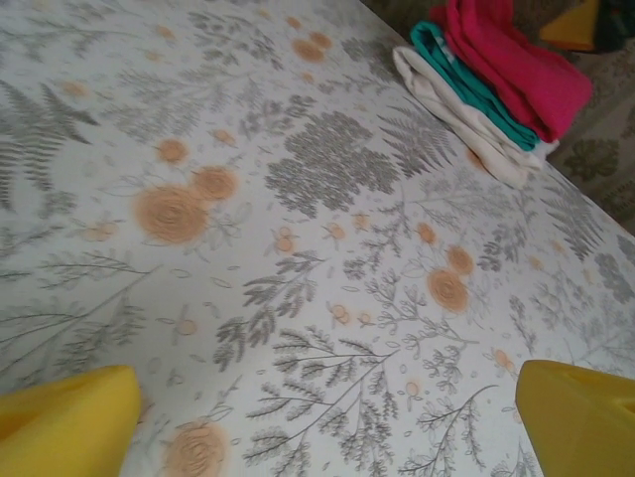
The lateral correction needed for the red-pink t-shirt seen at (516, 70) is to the right.
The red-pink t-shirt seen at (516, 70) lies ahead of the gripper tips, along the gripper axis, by 37.2 centimeters.
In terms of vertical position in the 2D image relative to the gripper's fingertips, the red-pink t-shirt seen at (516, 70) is further up.
